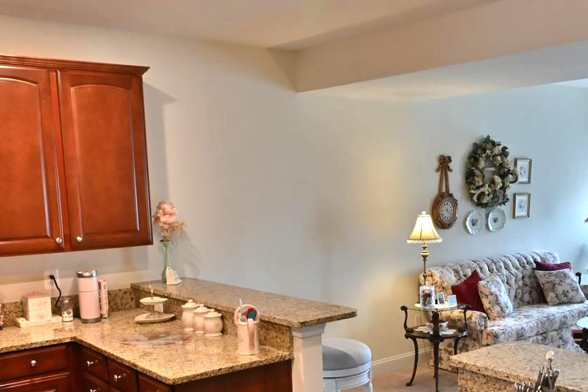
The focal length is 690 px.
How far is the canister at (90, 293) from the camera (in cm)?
428.2
